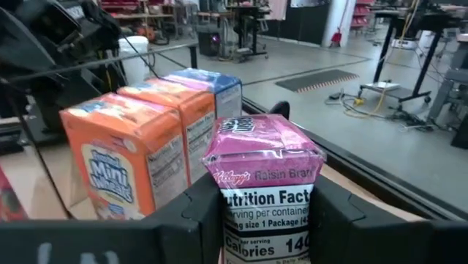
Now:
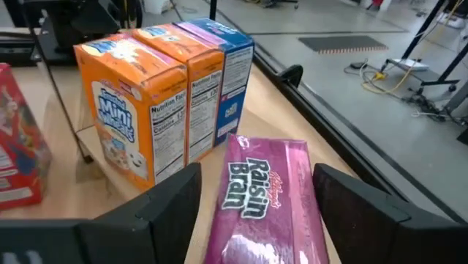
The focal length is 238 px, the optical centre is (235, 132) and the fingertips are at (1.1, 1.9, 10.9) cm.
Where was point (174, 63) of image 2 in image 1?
[165, 109]
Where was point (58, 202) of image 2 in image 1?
out of view
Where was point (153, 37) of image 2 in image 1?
[140, 91]
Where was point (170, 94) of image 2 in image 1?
[166, 141]
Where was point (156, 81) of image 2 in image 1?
[150, 128]
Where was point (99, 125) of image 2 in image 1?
[93, 193]
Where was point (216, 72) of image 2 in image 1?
[209, 113]
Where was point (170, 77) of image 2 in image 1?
[163, 122]
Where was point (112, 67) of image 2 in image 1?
[101, 123]
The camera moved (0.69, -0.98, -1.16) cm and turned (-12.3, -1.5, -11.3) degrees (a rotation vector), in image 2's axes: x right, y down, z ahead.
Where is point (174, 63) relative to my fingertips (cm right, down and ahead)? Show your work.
Match in image 1: (165, 109)
Lens distortion: small
Without the rotation = (165, 109) rotated by (12.3, 1.5, 11.3) degrees = (180, 43)
Parallax in y = 43 - 63 = -20 px
Pixels from centre = 43 - 132 = -89 px
Depth = (focal length · move down - pixels from centre · move ahead) / parallax = (238 · (-0.98) - (-89) · (-1.16)) / (-20) = (-233.24 - 103.24) / (-20) = -336.48 / (-20) = 16.8 cm
Right of the camera = (x - centre x) · depth / focal length = (174 - 235) · 16.8 / 238 = -4.3 cm
Down from the camera = (y - centre y) · depth / focal length = (63 - 132) · 16.8 / 238 = -4.9 cm
From the fingertips = (right, down, depth) - fingertips = (-4.3, -4.9, 16.8) - (1.1, 1.9, 10.9) = (-5.4, -6.8, 5.9) cm
Between the fingers? no
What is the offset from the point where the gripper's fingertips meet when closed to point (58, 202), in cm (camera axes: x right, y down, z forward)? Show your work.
Match in image 1: out of view, so can't triangulate
Estimated depth ≈ 24.6 cm
Right of the camera ≈ -18.6 cm
Down from the camera ≈ 7.2 cm
From the fingertips = (right, down, depth) - fingertips = (-18.6, 7.2, 24.6) - (1.1, 1.9, 10.9) = (-19.7, 5.3, 13.7) cm
Between the fingers? no
